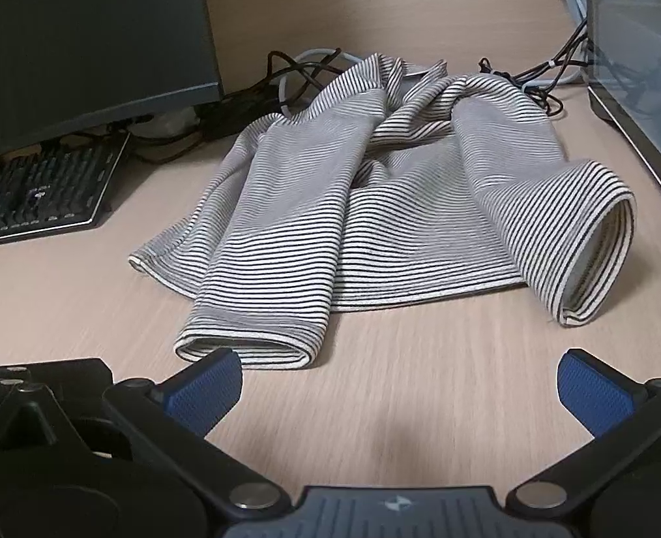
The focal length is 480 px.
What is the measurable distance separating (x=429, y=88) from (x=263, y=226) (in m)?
0.214

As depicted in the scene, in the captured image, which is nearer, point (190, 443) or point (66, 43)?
point (190, 443)

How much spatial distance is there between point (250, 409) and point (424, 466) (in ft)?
0.329

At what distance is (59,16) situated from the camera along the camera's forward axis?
420 mm

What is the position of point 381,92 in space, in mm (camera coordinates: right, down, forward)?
(48, -177, 471)

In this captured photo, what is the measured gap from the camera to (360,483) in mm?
211

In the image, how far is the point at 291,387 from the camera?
267 mm

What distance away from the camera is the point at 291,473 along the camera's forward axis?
0.729 ft

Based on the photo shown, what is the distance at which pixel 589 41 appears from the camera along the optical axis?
426 millimetres

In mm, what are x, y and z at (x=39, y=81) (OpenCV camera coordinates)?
(-347, -205, 468)

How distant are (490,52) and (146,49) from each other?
1.278 ft

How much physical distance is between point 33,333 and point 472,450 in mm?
349

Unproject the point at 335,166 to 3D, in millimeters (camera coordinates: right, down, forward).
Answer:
(3, -81, 387)

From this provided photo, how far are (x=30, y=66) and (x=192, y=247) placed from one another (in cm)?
34.0

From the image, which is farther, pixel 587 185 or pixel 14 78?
pixel 14 78

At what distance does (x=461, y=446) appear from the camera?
0.702ft

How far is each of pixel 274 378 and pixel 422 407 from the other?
8.7cm

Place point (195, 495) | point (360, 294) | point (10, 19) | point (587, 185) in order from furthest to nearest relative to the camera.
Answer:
point (10, 19)
point (360, 294)
point (587, 185)
point (195, 495)

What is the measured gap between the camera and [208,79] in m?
0.419

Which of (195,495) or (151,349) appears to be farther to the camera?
(151,349)

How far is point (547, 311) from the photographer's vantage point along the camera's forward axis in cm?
26.6

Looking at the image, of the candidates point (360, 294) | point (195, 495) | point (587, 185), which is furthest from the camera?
point (360, 294)

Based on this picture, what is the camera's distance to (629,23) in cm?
31.7
